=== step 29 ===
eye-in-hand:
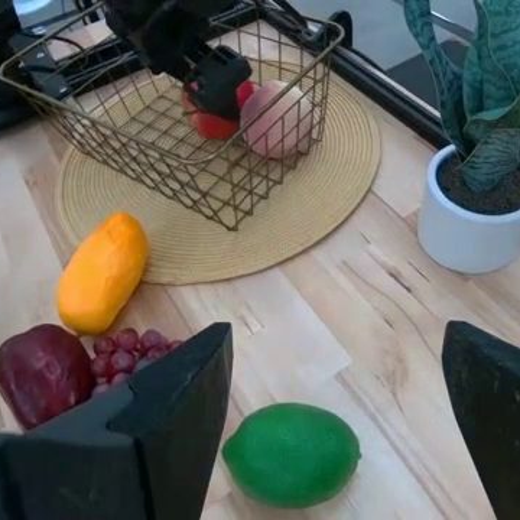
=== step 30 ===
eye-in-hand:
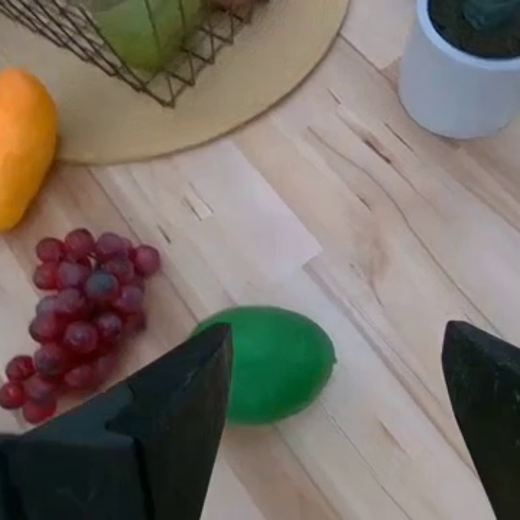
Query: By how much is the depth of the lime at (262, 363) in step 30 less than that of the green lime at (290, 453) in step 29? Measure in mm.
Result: 50 millimetres
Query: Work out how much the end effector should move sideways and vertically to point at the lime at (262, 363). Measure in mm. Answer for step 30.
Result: left by 27 millimetres; down by 76 millimetres
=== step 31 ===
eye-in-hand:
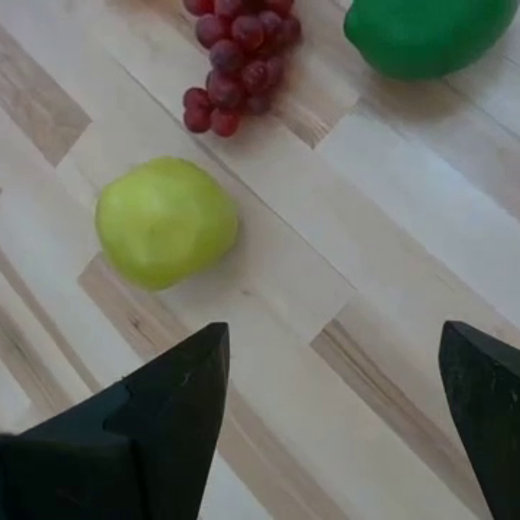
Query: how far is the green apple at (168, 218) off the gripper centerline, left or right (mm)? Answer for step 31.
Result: left by 77 millimetres
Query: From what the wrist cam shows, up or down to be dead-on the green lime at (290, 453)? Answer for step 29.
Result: down
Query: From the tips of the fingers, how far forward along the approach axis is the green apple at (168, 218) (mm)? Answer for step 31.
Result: 143 millimetres
